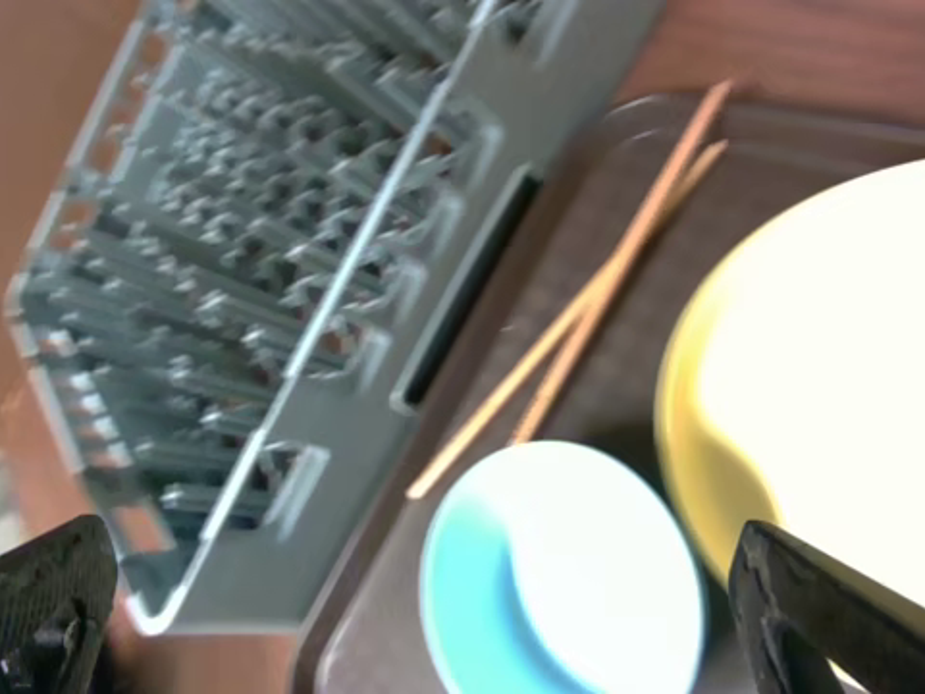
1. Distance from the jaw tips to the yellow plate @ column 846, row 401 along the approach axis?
~13.1 centimeters
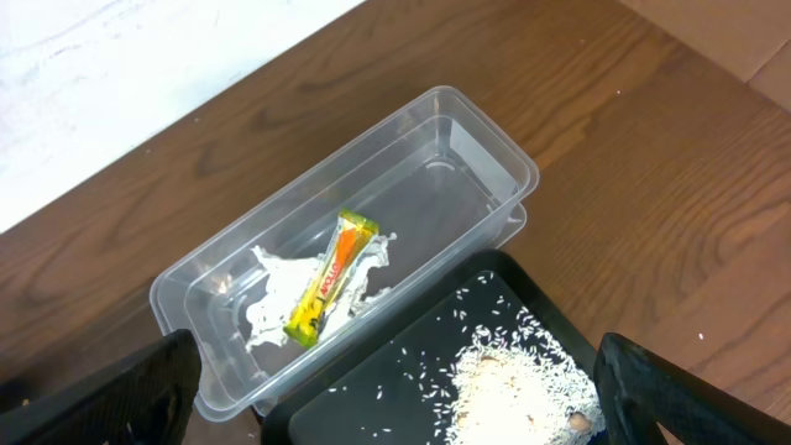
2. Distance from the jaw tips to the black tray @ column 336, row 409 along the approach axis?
~19.2 centimeters
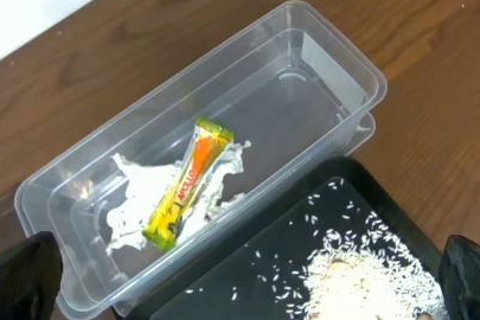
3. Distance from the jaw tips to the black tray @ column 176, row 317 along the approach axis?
~18.8 centimeters
